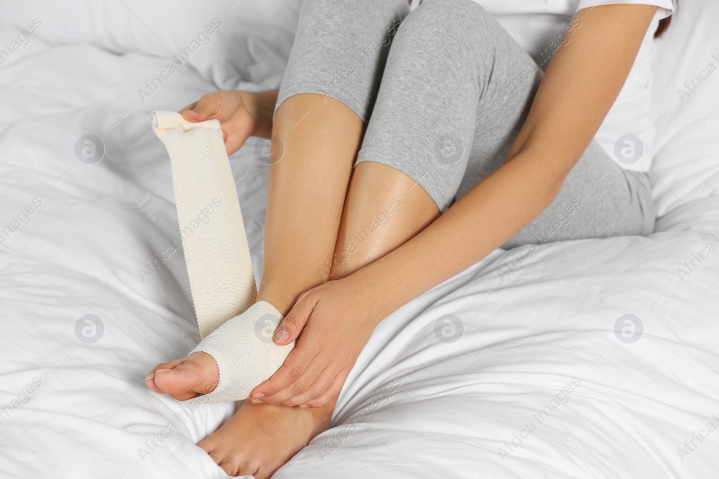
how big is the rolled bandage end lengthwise 78 mm
